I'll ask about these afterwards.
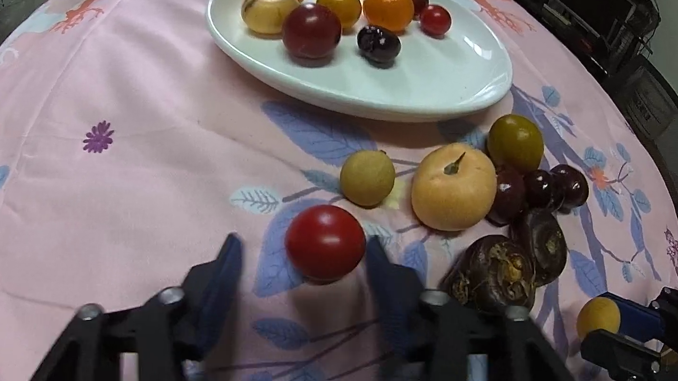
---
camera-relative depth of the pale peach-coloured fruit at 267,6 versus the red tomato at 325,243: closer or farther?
Farther.
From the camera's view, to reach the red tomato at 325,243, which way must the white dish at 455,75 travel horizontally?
Left.
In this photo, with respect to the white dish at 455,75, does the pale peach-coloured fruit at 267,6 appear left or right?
Left.
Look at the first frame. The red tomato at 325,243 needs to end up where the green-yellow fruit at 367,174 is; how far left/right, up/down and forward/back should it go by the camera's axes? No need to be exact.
Right: 20 mm, up: 24 mm, forward: 24 mm.
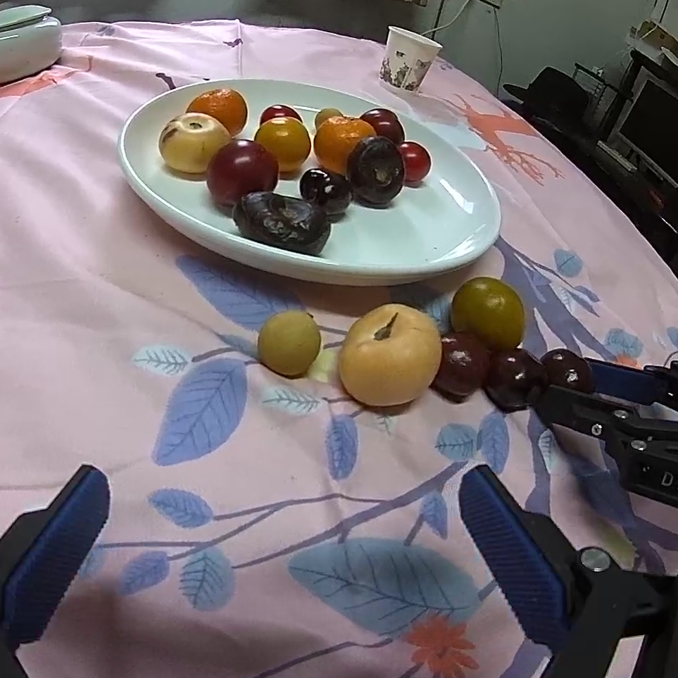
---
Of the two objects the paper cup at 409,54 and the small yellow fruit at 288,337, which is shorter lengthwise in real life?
The small yellow fruit.
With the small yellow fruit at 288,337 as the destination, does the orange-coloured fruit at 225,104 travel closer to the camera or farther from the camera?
Closer.
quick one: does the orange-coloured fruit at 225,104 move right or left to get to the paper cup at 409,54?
Right.
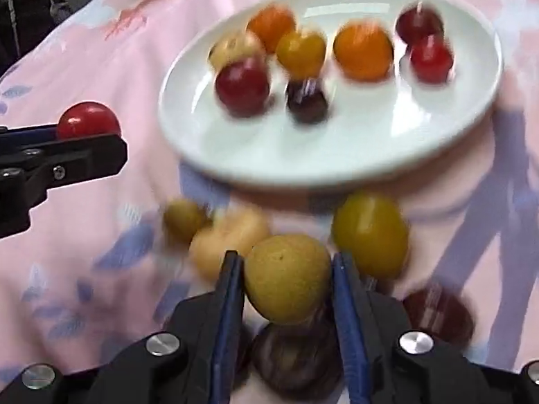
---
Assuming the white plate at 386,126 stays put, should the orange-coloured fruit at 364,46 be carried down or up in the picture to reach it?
Down.
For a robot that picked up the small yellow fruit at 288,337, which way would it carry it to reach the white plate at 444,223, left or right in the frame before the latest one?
Right.
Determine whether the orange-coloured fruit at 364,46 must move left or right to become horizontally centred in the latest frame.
Left.
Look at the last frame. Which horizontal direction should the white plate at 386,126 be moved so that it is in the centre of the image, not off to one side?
Left.
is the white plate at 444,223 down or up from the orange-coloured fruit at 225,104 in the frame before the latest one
Down.
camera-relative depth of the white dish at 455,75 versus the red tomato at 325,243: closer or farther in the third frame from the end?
Farther.
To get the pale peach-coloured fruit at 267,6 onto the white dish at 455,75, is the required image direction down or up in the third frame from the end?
Down.
